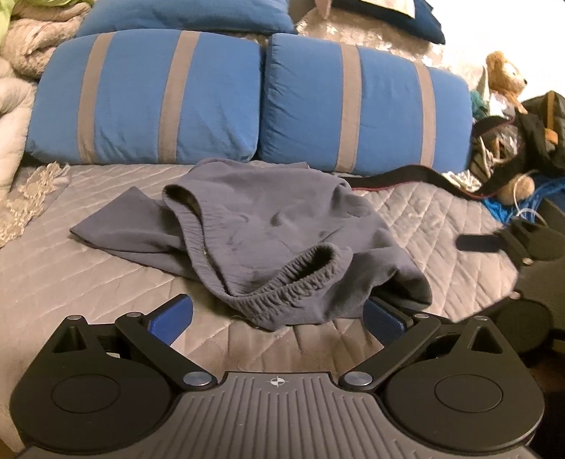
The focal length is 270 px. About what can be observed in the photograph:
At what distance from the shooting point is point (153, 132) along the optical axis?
0.497m

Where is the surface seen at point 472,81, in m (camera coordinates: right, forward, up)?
(0.644, 0.648, 0.505)

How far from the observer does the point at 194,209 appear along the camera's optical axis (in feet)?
1.051

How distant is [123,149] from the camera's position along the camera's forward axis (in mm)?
496

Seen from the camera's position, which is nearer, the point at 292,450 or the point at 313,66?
the point at 292,450

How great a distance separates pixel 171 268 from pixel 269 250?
0.114 meters

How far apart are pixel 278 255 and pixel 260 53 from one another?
1.649ft

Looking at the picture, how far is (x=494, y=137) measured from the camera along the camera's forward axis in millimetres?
567

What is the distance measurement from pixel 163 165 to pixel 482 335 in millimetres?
592

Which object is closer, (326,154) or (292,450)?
(292,450)

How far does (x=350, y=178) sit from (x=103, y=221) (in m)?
0.468

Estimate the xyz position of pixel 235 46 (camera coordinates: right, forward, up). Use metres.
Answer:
(-0.104, 0.512, 0.417)

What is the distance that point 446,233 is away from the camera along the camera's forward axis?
0.426 metres

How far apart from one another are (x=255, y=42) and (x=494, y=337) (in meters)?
0.698

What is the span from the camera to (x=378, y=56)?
0.538 metres

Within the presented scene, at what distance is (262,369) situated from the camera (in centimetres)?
19.7

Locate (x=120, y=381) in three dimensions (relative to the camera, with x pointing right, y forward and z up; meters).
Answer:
(-0.042, 0.053, -0.039)

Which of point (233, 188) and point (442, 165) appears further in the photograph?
point (442, 165)

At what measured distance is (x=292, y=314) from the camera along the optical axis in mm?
229

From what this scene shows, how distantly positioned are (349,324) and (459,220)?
382 millimetres

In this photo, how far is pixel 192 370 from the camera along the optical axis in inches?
2.56

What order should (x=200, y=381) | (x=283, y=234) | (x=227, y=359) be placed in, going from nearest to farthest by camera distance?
1. (x=200, y=381)
2. (x=227, y=359)
3. (x=283, y=234)

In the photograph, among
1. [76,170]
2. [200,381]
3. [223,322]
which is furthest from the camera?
[76,170]
